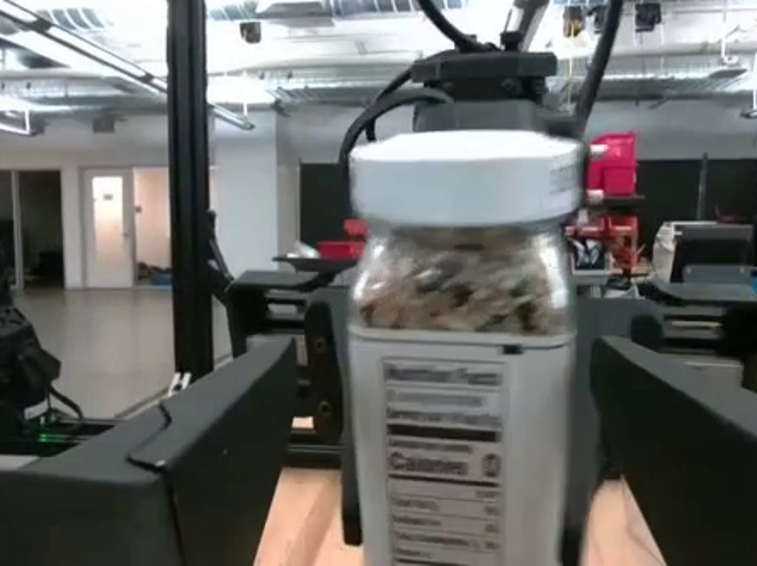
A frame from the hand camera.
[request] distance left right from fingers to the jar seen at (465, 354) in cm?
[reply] 0.3 cm right.
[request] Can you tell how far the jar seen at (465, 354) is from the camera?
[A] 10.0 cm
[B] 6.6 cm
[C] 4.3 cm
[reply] [A] 10.0 cm
